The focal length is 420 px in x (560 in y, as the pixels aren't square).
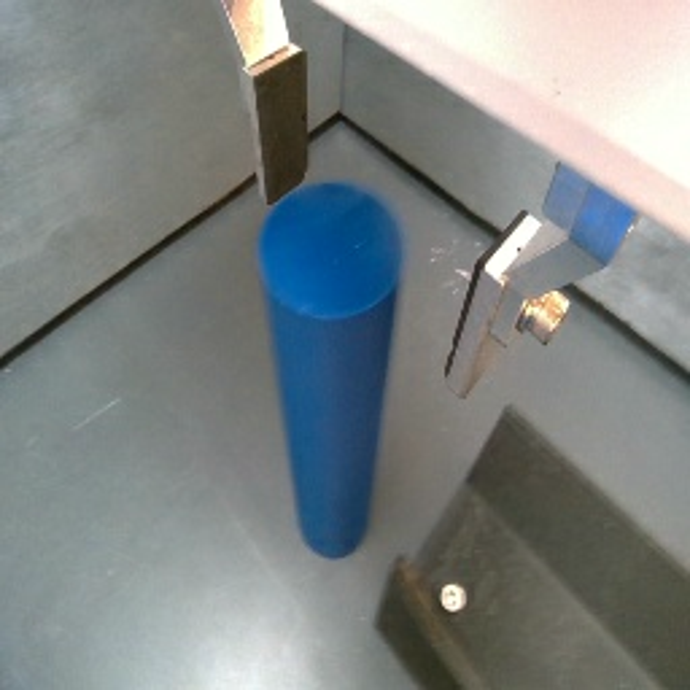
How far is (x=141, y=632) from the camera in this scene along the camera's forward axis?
20.6cm

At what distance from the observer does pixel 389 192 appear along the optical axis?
14.20 inches

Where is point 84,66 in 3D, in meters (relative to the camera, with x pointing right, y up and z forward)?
(-0.173, 0.145, 0.287)

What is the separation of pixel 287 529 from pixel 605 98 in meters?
0.208

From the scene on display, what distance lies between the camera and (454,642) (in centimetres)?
15.2

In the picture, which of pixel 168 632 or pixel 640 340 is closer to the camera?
pixel 168 632

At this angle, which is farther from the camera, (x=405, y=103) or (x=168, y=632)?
(x=405, y=103)

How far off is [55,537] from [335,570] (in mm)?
152

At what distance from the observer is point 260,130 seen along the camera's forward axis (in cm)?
12.4

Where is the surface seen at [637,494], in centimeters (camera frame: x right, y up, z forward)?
(17.3, -6.3, 24.0)

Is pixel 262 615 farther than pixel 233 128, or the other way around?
pixel 233 128

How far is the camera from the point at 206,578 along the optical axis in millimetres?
218

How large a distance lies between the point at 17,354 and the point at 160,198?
12.6 centimetres

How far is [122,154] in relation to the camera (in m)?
0.303

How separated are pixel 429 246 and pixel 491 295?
22.8cm

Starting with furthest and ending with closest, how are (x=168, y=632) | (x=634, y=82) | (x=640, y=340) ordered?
(x=640, y=340), (x=168, y=632), (x=634, y=82)

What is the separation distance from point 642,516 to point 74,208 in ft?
1.263

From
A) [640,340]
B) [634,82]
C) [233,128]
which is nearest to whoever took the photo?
[634,82]

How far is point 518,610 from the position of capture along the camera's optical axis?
206 millimetres

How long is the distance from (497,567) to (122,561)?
0.642 feet

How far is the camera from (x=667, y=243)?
272mm

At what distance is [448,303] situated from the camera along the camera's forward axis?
0.305 m

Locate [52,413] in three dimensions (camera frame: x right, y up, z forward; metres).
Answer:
(-0.177, -0.031, 0.261)
